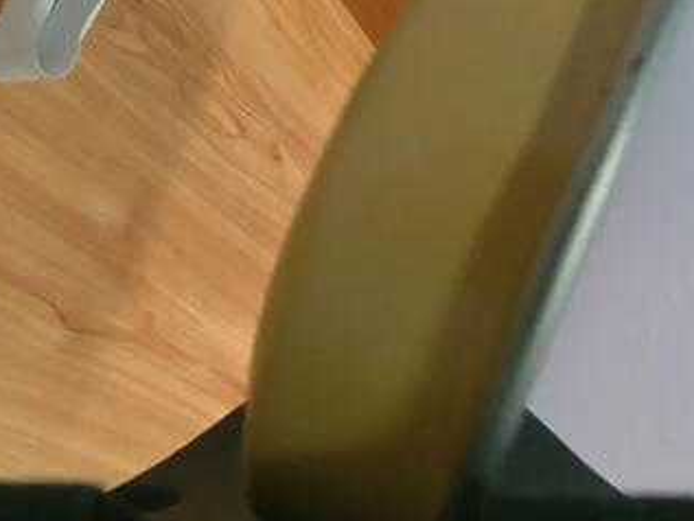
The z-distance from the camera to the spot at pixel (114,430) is 0.372 metres.
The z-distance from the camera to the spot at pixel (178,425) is 0.404 metres.
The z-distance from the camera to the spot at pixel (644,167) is 0.730 metres.
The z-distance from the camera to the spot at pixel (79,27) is 0.318 metres.
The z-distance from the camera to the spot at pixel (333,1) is 0.506 metres.
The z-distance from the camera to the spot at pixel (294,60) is 0.476 metres.
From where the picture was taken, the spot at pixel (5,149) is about 0.322 metres away.
